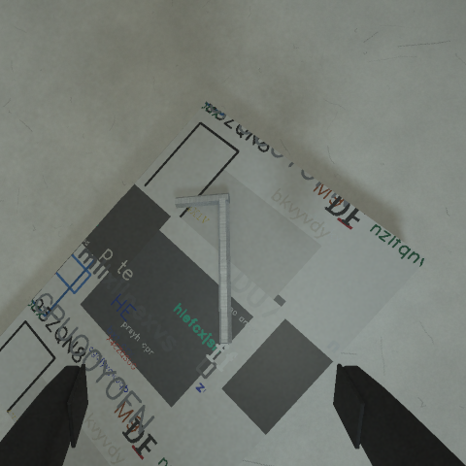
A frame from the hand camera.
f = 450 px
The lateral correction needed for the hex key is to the right.
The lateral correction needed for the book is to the left.
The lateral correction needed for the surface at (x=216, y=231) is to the right.
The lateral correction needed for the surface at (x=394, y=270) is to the right.
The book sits 26 centimeters from the camera.
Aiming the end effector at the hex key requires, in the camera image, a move up.
